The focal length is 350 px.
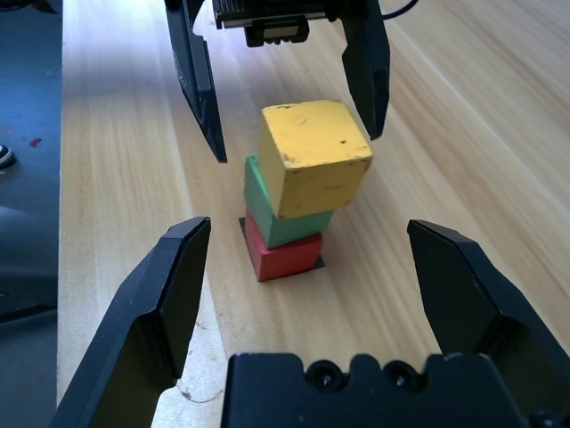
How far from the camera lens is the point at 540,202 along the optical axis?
12.14 inches

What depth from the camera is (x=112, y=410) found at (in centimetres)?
6.4

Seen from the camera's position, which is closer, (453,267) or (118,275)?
(453,267)

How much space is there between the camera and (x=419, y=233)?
123mm

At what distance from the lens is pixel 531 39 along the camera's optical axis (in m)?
0.475

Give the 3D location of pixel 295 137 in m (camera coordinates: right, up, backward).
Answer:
(0.006, 0.033, -0.151)

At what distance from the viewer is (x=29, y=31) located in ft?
5.567

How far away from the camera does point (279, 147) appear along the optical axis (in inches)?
5.80

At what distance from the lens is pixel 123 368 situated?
0.226 feet

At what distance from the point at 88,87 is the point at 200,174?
15.4 cm

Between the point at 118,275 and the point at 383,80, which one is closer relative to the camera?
the point at 383,80

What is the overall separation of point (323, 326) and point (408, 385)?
0.169 metres

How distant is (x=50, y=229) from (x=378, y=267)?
41.2 cm

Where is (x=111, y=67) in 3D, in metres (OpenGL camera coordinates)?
(-0.170, 0.148, -0.352)

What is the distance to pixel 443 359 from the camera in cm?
6.2

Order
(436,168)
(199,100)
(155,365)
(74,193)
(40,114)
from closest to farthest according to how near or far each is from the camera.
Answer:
(155,365) → (199,100) → (74,193) → (436,168) → (40,114)

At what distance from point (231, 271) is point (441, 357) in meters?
0.189
